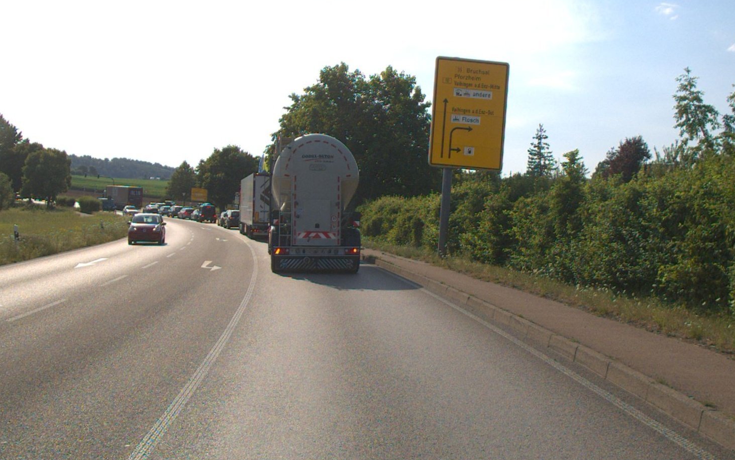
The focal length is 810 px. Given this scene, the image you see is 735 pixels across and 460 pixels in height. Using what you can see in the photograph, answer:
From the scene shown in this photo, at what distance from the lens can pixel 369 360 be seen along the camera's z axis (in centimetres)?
902

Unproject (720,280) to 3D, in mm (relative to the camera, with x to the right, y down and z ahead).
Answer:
(5097, 695, 11821)

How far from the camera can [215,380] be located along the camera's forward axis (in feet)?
25.3

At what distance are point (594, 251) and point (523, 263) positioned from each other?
4.30m

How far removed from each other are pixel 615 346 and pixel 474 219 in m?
15.7

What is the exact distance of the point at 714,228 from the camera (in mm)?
11923

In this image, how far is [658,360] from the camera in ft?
27.4

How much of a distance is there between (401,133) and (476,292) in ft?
148

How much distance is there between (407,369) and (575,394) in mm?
1875

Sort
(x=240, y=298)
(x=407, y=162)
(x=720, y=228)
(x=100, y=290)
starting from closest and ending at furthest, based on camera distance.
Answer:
(x=720, y=228), (x=240, y=298), (x=100, y=290), (x=407, y=162)

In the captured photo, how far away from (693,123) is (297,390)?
14.1 metres

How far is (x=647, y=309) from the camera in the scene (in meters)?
11.9

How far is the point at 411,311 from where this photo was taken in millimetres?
13876

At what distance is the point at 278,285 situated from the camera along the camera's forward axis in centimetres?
1884

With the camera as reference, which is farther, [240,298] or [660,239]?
[240,298]

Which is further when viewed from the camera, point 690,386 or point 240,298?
point 240,298

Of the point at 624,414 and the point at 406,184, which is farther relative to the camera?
the point at 406,184

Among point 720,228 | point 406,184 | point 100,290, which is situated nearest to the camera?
point 720,228

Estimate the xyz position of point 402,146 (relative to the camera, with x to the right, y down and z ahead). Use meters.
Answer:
(2.48, -5.67, 57.84)

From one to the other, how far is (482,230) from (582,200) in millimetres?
4756

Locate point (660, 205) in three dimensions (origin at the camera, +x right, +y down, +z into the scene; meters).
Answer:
(4.96, -0.40, 13.78)

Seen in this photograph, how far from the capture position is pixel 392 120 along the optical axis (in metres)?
59.2

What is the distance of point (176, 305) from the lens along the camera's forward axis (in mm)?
14250
